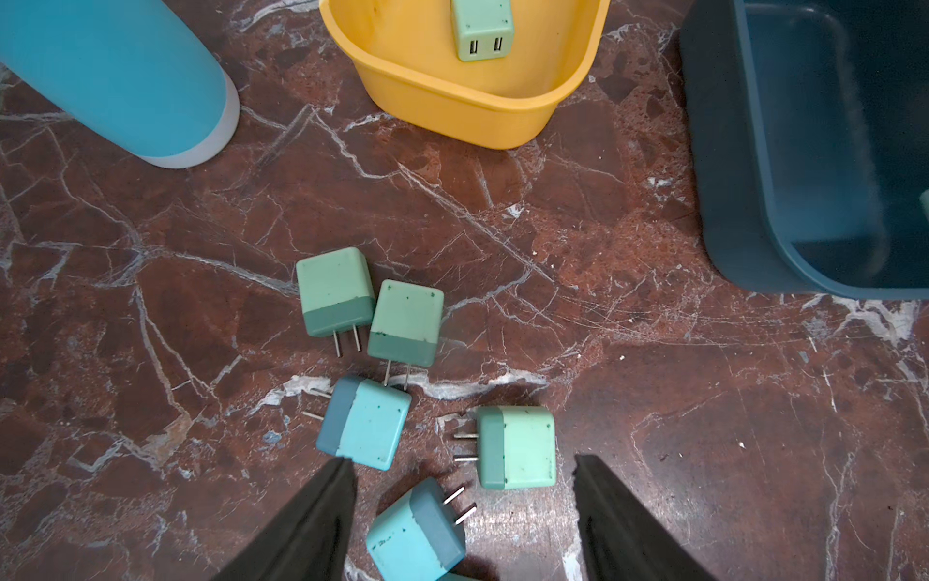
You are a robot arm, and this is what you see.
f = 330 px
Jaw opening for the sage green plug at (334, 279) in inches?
1.7
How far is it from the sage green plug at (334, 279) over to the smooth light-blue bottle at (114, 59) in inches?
5.8
